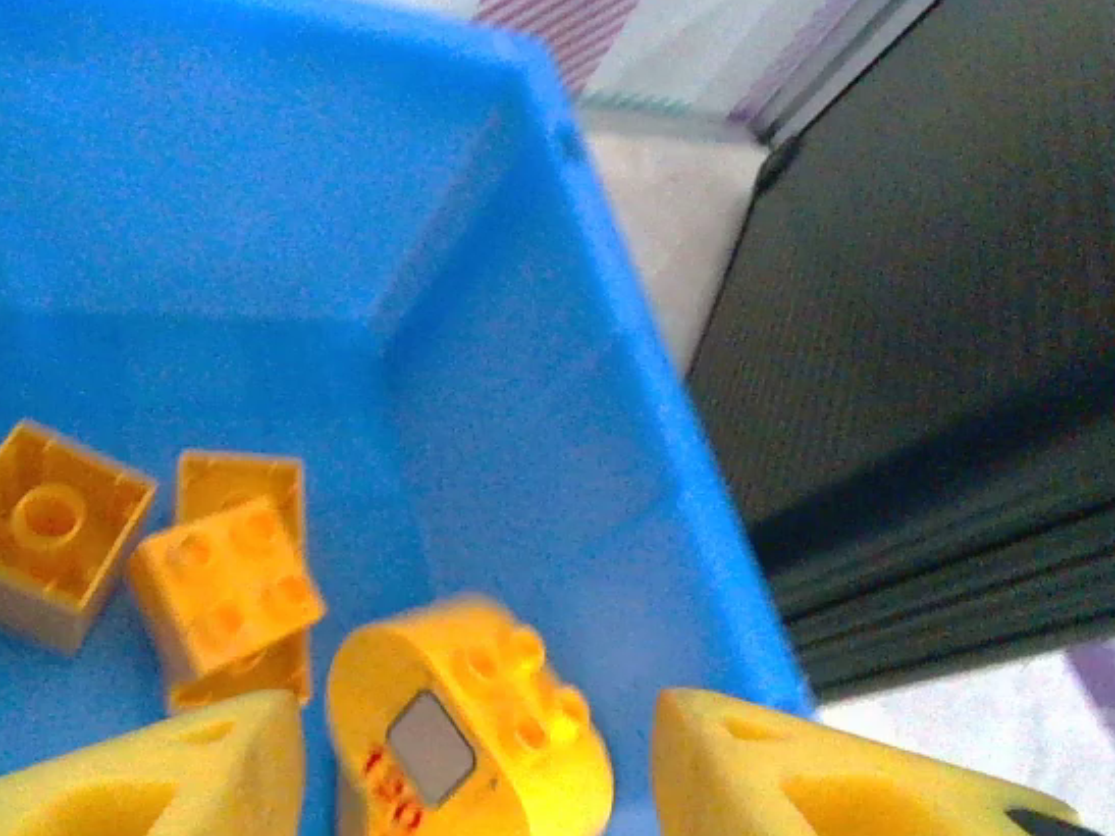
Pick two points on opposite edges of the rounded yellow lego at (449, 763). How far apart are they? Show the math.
Real size ≈ 5.6 cm
Edge pixels: (349, 781), (598, 737)
Apparent size = √((598 − 349)² + (781 − 737)²) = 253 px
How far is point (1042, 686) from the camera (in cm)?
35.5
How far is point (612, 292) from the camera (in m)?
0.17
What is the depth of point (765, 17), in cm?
43.4
